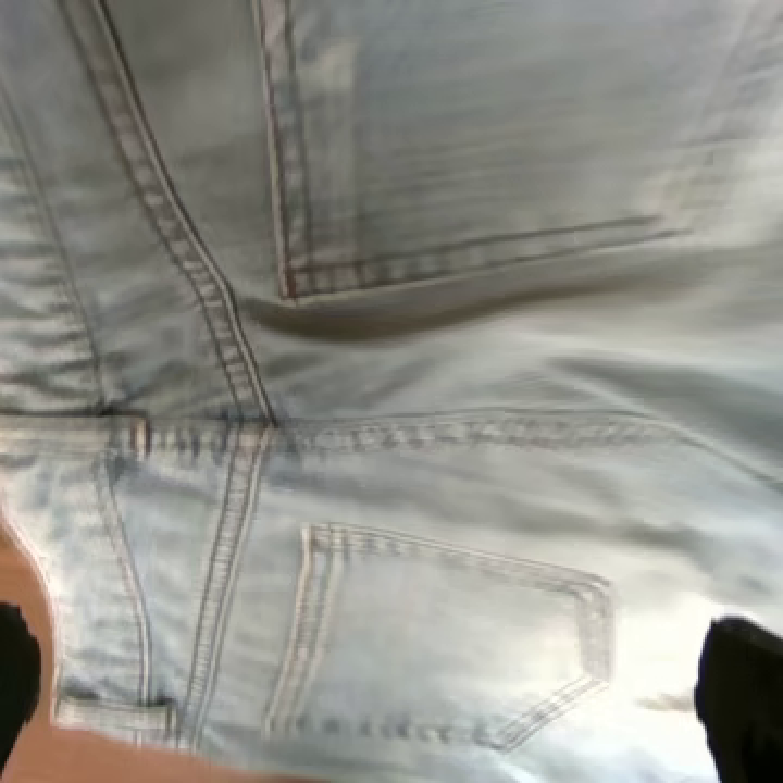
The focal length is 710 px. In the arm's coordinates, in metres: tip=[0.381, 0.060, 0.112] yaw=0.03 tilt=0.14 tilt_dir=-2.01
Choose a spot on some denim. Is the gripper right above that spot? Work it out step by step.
Denim: at (503, 314)
Going straight down, the gripper lands at: (395, 269)
Gap right in the picture ≈ 0.032 m
Gap up in the picture ≈ -0.013 m
Picture right, in the arm's axes = (cos(yaw), sin(yaw)) = (cos(0.03), sin(0.03)) = (1.000, 0.030)
Picture up, in the arm's axes = (-sin(yaw), cos(yaw)) = (-0.030, 1.000)
Move = gap right × picture right + gap up × picture up = 0.032 × (1.000, 0.030) + (-0.013) × (-0.030, 1.000) = (0.032, -0.012) m
Target = tip + move = (0.381, 0.060) + (0.032, -0.012) = (0.413, 0.048) m
Length of the move = √(0.032² + (-0.012)²) = 0.034 m
Lined up (within 0.02 m)? 0.034 ≥ 0.02, so no
